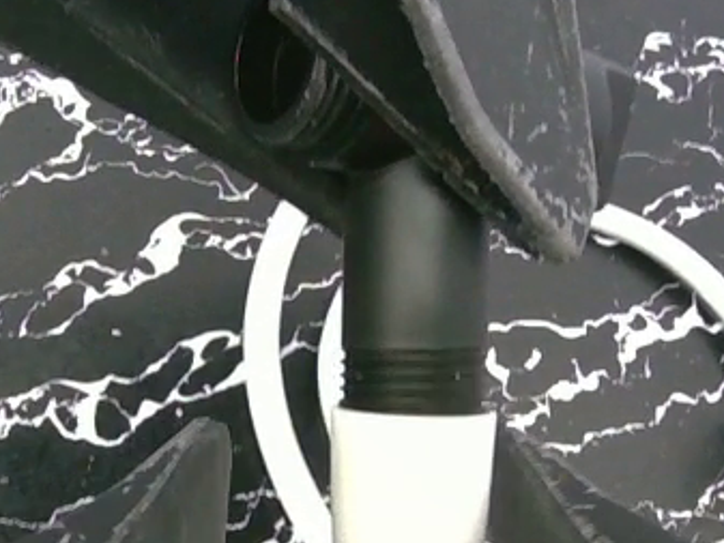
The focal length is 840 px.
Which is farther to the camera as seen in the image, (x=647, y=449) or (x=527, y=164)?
(x=647, y=449)

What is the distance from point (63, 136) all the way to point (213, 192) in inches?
2.58

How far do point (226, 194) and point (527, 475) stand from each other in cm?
27.6

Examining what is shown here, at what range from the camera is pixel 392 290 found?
107mm

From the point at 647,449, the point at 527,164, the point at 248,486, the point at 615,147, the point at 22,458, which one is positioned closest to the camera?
the point at 527,164

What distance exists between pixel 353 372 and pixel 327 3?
4.9 cm

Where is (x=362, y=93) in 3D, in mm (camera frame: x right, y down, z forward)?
(0, -19, 93)

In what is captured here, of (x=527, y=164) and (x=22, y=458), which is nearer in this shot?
(x=527, y=164)

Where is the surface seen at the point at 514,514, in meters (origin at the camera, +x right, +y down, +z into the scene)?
(0.018, 0.028, 0.097)

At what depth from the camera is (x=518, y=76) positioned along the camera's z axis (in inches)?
3.98

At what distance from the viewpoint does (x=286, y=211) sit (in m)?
0.36

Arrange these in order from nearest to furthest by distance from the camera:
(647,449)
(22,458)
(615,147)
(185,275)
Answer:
1. (615,147)
2. (22,458)
3. (185,275)
4. (647,449)

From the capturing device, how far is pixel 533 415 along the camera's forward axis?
0.37 meters

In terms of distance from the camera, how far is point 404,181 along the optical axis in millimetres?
106

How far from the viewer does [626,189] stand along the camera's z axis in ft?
1.50

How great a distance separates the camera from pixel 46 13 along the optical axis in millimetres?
102

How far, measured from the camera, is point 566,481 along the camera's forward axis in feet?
0.35

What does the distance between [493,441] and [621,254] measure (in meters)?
0.34

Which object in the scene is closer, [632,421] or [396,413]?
[396,413]

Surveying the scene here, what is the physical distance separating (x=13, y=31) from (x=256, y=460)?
0.23 m

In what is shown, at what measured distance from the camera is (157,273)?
1.110ft

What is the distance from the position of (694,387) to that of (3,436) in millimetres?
311

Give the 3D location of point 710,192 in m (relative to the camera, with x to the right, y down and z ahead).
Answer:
(0.197, -0.045, 0.480)
